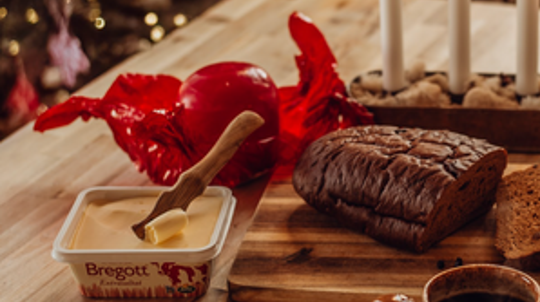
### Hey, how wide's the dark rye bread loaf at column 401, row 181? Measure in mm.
102 mm.

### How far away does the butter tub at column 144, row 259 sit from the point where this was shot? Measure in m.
1.165 m.

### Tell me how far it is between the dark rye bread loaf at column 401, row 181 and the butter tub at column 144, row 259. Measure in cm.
22.5 cm.

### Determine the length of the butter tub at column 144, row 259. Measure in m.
0.140 m.

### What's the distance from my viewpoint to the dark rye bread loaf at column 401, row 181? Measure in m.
1.228 m.

